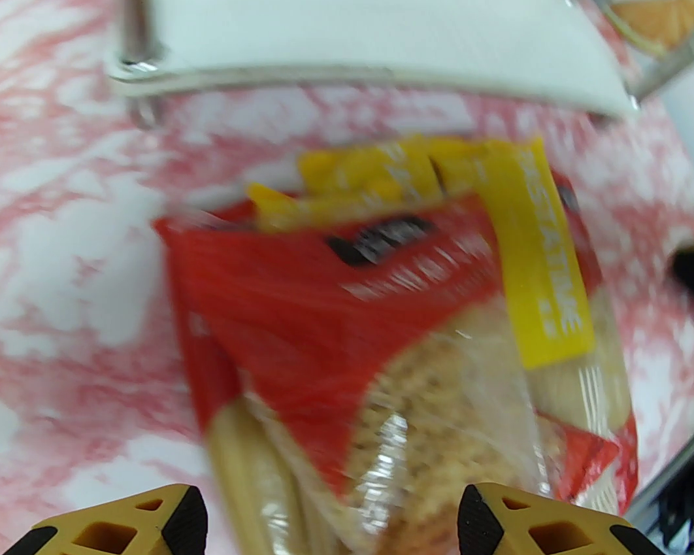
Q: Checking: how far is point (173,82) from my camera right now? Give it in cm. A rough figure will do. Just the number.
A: 21
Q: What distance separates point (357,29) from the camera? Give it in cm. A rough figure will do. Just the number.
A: 26
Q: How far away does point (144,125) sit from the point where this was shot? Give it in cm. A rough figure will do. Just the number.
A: 26
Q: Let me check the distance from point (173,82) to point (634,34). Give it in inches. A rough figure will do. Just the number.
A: 32
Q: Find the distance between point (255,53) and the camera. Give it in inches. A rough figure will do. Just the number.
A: 9
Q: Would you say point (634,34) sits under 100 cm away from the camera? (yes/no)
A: Yes
